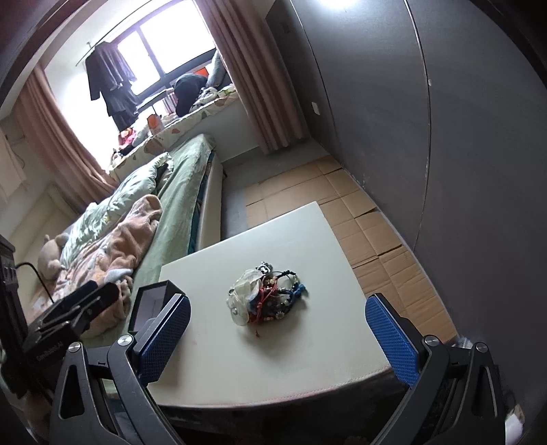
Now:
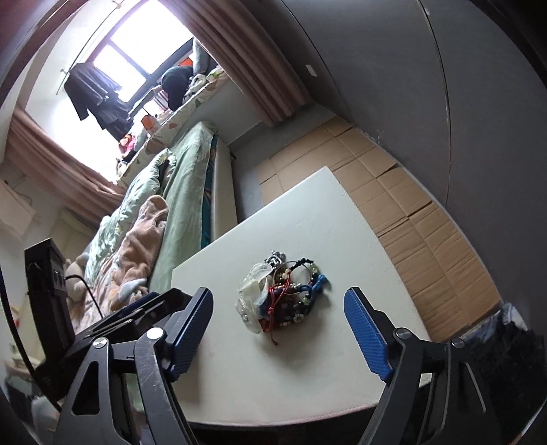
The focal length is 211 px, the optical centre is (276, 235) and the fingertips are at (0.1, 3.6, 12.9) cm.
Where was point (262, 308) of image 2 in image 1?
[252, 303]
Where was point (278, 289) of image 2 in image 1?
[267, 290]
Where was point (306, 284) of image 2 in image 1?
[288, 289]
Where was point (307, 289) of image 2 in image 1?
[289, 293]
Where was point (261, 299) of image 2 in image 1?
[252, 295]
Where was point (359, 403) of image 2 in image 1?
[327, 385]
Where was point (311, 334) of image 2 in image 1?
[289, 329]
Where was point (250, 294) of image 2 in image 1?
[242, 292]
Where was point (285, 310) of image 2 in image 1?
[269, 307]
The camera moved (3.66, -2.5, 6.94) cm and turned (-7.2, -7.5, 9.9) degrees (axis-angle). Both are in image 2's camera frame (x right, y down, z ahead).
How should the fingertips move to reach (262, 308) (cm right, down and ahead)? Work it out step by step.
Match in image 1: (252, 303)
Lens distortion: small
Corrected for the turn = (252, 303) rotated by (7.2, 7.5, -9.9) degrees = (289, 275)
Disparity in y = 275 - 308 = -33 px
Pixels from centre = 275 - 235 = 40 px
Depth = (focal length · move down - pixels from centre · move ahead) / disparity = (211 · (-2.5) - 40 · 6.94) / (-33) = (-527.5 - 277.6) / (-33) = -805.1 / (-33) = 24.4 cm
Right of the camera ≈ -1.7 cm
Down from the camera ≈ 8.7 cm
From the fingertips = (right, down, depth) - fingertips = (-1.7, 8.7, 24.4) - (0.1, 3.6, 12.9) = (-1.8, 5.1, 11.5) cm
If I closed now, would that point be between the fingertips? no
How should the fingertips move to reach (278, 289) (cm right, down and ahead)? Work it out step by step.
Match in image 1: (267, 290)
Lens distortion: small
Corrected for the turn = (267, 290) rotated by (7.2, 7.5, -9.9) degrees = (302, 261)
Disparity in y = 261 - 289 = -28 px
Pixels from centre = 261 - 235 = 26 px
Depth = (focal length · move down - pixels from centre · move ahead) / disparity = (211 · (-2.5) - 26 · 6.94) / (-28) = (-527.5 - 180.44) / (-28) = -707.94 / (-28) = 25.3 cm
Right of the camera = (x - centre x) · depth / focal length = (278 - 276) · 25.3 / 211 = 0.2 cm
Down from the camera = (y - centre y) · depth / focal length = (289 - 235) · 25.3 / 211 = 6.5 cm
From the fingertips = (right, down, depth) - fingertips = (0.2, 6.5, 25.3) - (0.1, 3.6, 12.9) = (0.1, 2.9, 12.4) cm
If I closed now, would that point be between the fingertips? no
